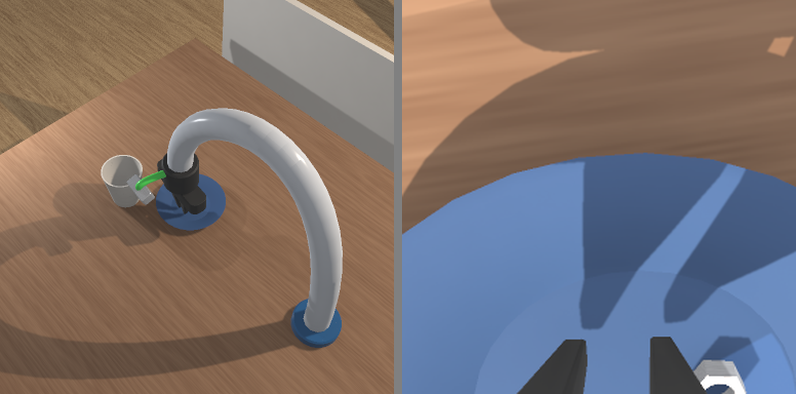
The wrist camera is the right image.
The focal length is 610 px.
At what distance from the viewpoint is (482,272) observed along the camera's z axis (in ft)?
0.44

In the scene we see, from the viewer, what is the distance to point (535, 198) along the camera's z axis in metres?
0.12

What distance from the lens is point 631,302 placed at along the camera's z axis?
0.477 ft

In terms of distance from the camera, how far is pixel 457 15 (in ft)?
0.42

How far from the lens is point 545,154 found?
0.453 feet

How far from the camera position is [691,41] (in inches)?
5.05

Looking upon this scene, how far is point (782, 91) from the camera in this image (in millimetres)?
131
